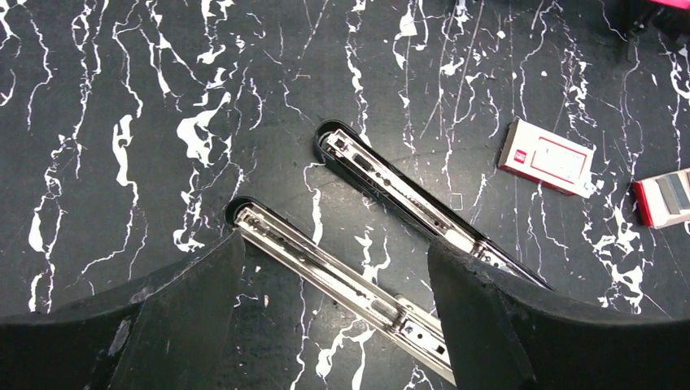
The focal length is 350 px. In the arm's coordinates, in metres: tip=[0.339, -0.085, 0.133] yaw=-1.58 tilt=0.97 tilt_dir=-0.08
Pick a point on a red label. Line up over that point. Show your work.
Red label: at (521, 154)
Where the gripper would land: (317, 234)
Error right in the picture ≈ 0.157 m
Error up in the picture ≈ 0.062 m
Picture right, in the arm's axes = (cos(yaw), sin(yaw)) = (cos(-1.58), sin(-1.58)) = (-0.009, -1.000)
Picture up, in the arm's axes = (-sin(yaw), cos(yaw)) = (1.000, -0.009)
Move = error right × picture right + error up × picture up = 0.157 × (-0.009, -1.000) + 0.062 × (1.000, -0.009) = (0.061, -0.158) m
Goal = tip + move = (0.339, -0.085) + (0.061, -0.158) = (0.400, -0.243) m
Length of the move = √(0.061² + (-0.158)²) = 0.169 m
Lined up before moving (within 0.02 m)? 0.169 ≥ 0.02, so no
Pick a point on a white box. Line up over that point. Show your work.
White box: at (542, 158)
Where the gripper would land: (317, 234)
Error right in the picture ≈ 0.176 m
Error up in the picture ≈ 0.061 m
Picture right, in the arm's axes = (cos(yaw), sin(yaw)) = (cos(-1.58), sin(-1.58)) = (-0.009, -1.000)
Picture up, in the arm's axes = (-sin(yaw), cos(yaw)) = (1.000, -0.009)
Move = error right × picture right + error up × picture up = 0.176 × (-0.009, -1.000) + 0.061 × (1.000, -0.009) = (0.059, -0.177) m
Goal = tip + move = (0.339, -0.085) + (0.059, -0.177) = (0.398, -0.262) m
Length of the move = √(0.059² + (-0.177)²) = 0.187 m
Lined up before moving (within 0.02 m)? 0.187 ≥ 0.02, so no
